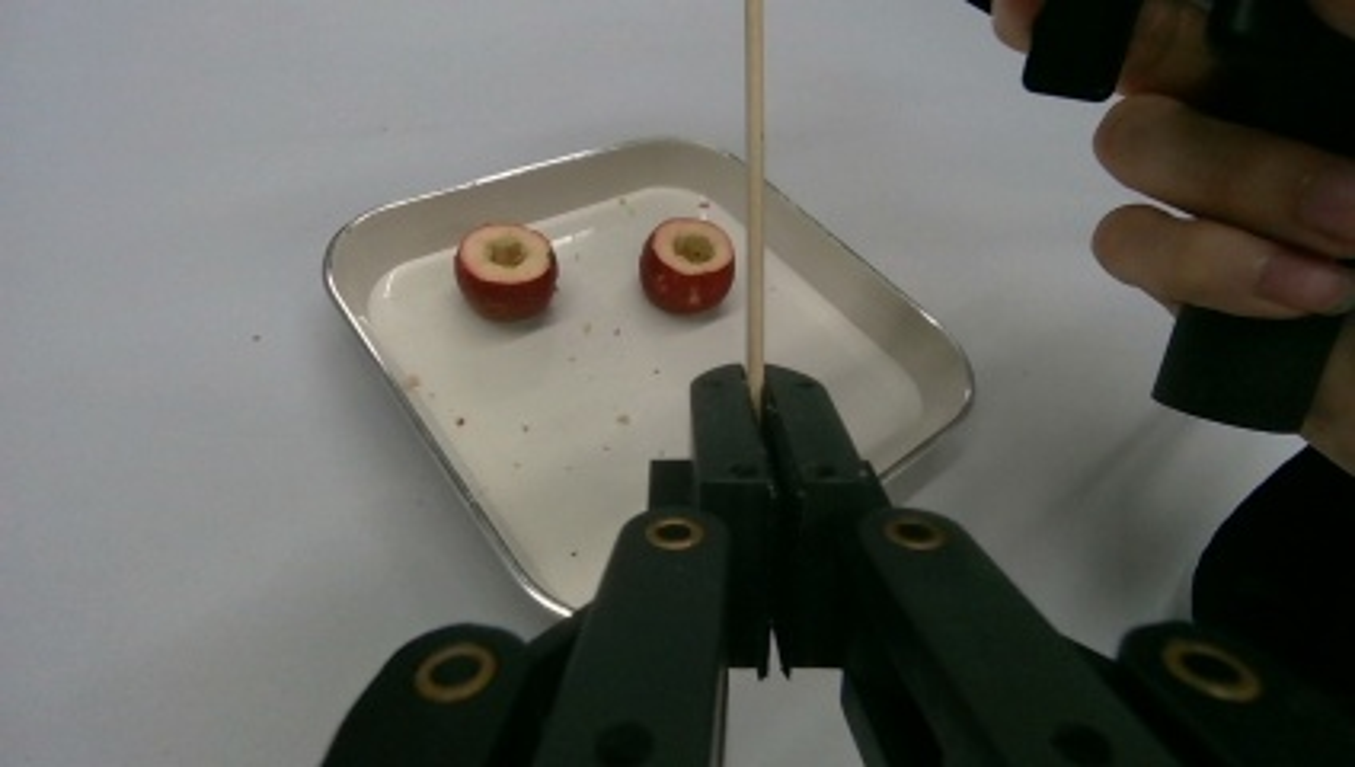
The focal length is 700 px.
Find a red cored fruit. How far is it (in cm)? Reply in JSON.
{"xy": [688, 247], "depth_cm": 22.0}
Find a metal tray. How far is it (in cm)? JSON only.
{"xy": [544, 401], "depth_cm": 19.1}
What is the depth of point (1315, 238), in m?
0.105
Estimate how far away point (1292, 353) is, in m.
0.118
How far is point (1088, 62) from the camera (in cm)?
12.8
